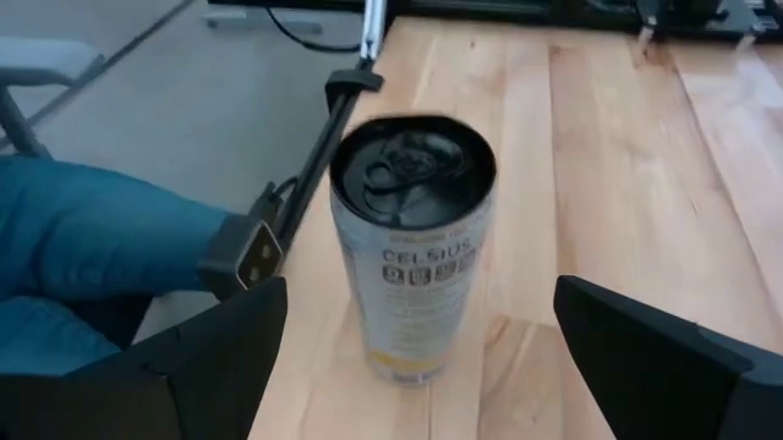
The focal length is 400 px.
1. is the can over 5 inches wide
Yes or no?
No.
